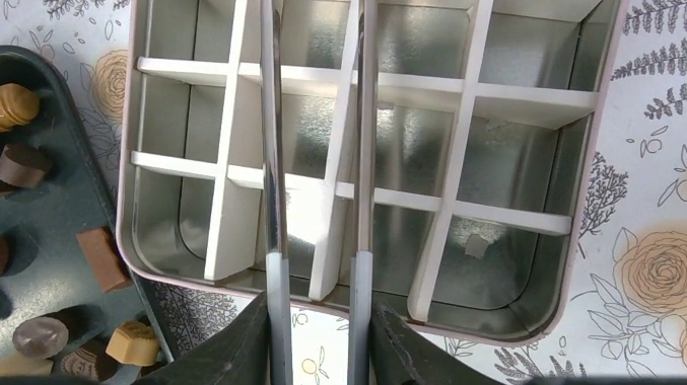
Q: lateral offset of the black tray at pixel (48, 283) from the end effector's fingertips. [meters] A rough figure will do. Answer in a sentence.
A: For the fingers to line up with the black tray, the hand should shift 0.17 m left.
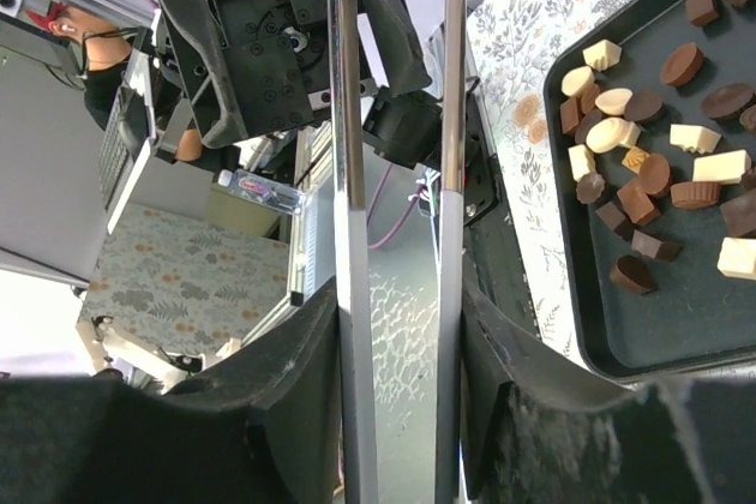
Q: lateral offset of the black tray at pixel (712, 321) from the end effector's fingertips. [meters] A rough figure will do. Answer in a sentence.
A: For the fingers to line up with the black tray, the hand should shift 0.22 m right.
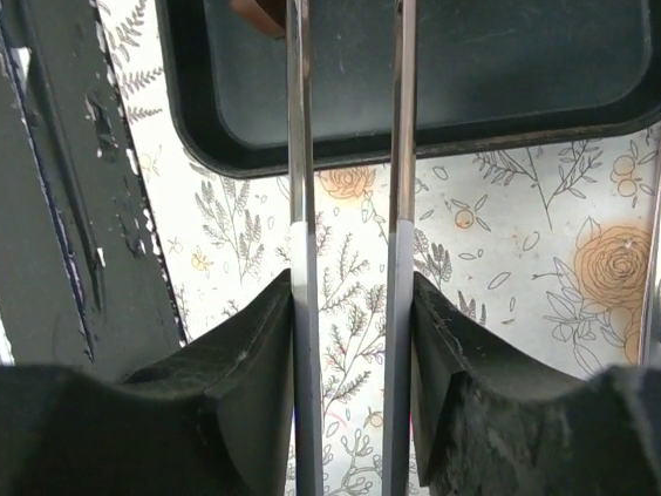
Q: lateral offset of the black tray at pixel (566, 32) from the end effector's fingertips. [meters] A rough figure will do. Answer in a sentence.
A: For the fingers to line up with the black tray at pixel (566, 32), the hand should shift 0.10 m right.
